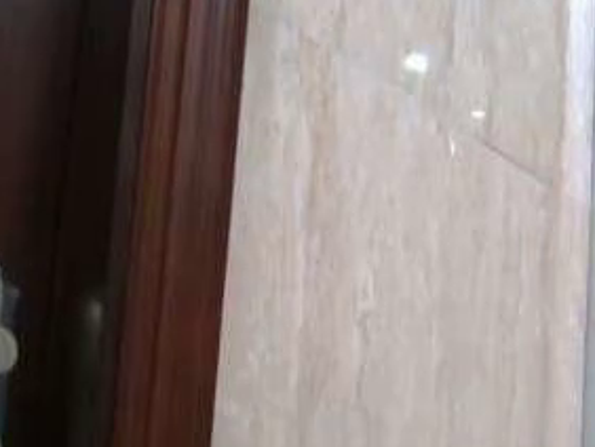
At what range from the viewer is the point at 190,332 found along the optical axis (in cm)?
46.7

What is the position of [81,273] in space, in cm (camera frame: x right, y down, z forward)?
(-16.1, 2.8, 51.3)

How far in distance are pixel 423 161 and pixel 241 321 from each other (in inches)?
8.90

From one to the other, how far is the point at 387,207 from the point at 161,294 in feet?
0.739

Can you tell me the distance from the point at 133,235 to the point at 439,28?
348 mm

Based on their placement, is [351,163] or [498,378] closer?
[351,163]

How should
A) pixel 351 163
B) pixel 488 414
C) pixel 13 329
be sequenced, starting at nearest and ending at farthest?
1. pixel 13 329
2. pixel 351 163
3. pixel 488 414

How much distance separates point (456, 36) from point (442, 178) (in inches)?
4.31

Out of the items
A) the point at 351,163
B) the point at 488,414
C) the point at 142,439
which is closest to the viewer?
the point at 142,439

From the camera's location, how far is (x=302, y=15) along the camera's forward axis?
57.0 centimetres

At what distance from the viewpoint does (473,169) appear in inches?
26.93

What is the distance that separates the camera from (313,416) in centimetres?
53.6

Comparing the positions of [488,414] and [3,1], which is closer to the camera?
[3,1]

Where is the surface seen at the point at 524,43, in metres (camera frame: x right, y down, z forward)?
(0.241, -0.142, 0.759)

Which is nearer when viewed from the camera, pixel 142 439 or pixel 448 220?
pixel 142 439

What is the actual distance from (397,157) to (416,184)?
1.13 inches

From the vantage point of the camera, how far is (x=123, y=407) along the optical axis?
1.473ft

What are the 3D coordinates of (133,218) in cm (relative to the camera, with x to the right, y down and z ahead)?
(-11.0, -0.2, 47.0)

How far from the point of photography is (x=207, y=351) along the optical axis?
18.53 inches

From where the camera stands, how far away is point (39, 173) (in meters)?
0.535

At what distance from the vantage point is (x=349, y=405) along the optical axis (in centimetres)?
55.9

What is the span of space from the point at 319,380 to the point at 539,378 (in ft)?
0.990

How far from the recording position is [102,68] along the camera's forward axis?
1.775 feet
